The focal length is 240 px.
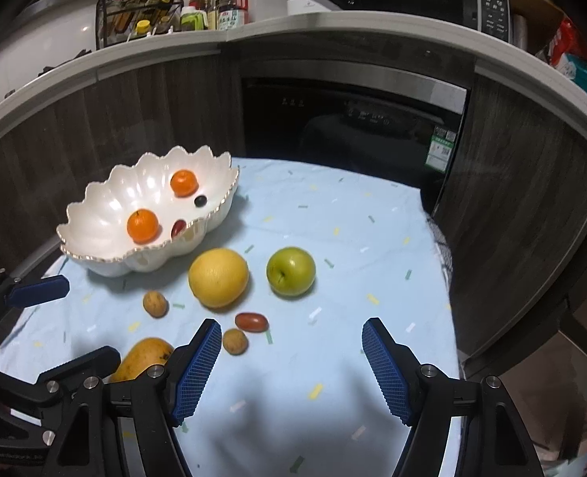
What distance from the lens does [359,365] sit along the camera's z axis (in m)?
0.180

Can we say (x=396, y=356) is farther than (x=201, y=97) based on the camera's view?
No

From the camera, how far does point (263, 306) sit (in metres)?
0.230

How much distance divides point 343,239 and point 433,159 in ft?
0.883

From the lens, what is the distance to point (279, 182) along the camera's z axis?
417 mm

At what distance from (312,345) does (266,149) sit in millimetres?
617

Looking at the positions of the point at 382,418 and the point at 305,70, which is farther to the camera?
the point at 305,70

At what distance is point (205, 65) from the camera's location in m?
0.525

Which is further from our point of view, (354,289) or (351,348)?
(354,289)

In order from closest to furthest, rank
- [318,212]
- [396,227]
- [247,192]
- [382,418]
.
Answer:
1. [382,418]
2. [396,227]
3. [318,212]
4. [247,192]

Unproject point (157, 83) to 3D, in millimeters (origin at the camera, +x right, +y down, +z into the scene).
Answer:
(-338, -400, 456)

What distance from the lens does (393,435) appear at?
0.129 m

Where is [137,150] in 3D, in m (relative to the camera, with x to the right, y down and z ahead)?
(-0.399, -0.236, 0.509)

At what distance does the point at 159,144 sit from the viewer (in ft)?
1.817

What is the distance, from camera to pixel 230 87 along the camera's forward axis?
62.5cm

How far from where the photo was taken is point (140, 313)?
215mm

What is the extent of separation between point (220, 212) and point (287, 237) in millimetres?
90

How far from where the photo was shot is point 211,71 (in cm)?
55.0

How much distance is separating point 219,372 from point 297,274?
4.38 inches

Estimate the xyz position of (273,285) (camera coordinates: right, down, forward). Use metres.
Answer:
(-0.019, 0.045, 0.229)

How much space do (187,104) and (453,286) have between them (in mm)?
830

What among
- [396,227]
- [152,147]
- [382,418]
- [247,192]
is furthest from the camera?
[152,147]

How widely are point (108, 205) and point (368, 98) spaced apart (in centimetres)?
52.3
